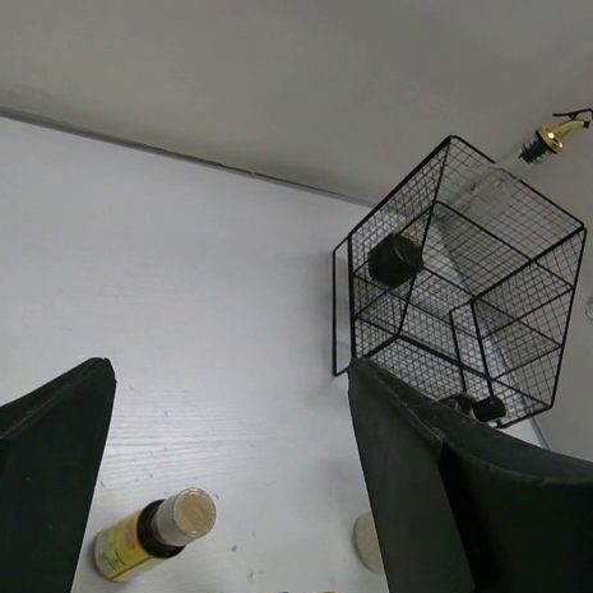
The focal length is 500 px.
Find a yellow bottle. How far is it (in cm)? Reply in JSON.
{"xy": [157, 532], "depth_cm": 30.3}
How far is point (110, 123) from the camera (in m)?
0.633
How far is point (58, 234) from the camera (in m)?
0.518
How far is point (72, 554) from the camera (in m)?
0.115
